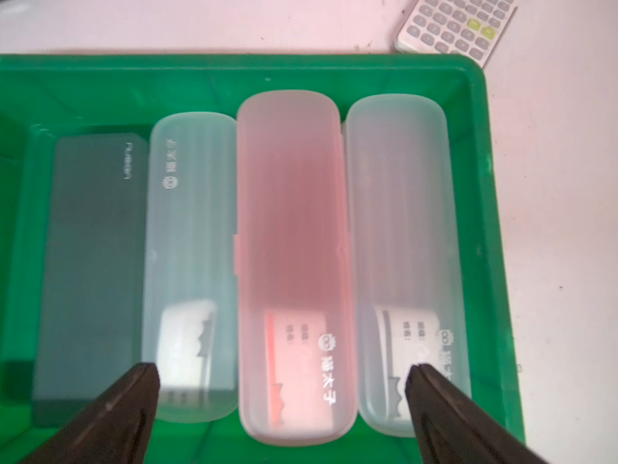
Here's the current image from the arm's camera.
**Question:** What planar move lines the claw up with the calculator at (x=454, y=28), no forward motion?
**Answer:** 5.8 in right / 5.4 in up

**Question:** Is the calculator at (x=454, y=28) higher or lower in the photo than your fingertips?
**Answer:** higher

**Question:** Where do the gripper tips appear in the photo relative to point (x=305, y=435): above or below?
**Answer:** above

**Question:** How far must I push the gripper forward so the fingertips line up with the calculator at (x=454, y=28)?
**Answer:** 9.0 in

